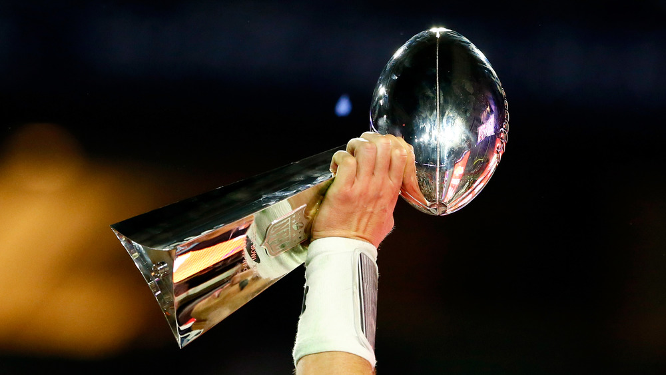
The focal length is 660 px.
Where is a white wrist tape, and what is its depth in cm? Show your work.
Location: (338, 298)
Opposite edges: (333, 350), (345, 238)
Span in the image = sqrt((345 - 333)^2 + (350 - 238)^2) = 113 px
Actual span: about 13.9 cm
Distance from the camera = focal length * actual span / span in the image = 660 * 13.9 / 113 = 81.2 cm
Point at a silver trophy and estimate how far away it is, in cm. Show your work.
Location: (290, 196)
Opposite edges: (151, 289), (500, 84)
Span in the image = sqrt((500 - 151)^2 + (289 - 84)^2) = 405 px
Actual span: about 52.3 cm
Distance from the camera = focal length * actual span / span in the image = 660 * 52.3 / 405 = 85.2 cm
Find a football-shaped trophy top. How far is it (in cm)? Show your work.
Location: (442, 117)
Opposite edges: (430, 29), (455, 210)
Span in the image = sqrt((455 - 430)^2 + (210 - 29)^2) = 183 px
Actual span: about 24.7 cm
Distance from the camera = focal length * actual span / span in the image = 660 * 24.7 / 183 = 89.1 cm
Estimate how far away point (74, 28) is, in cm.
119.6
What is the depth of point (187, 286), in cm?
72.4
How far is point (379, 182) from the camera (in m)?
0.874
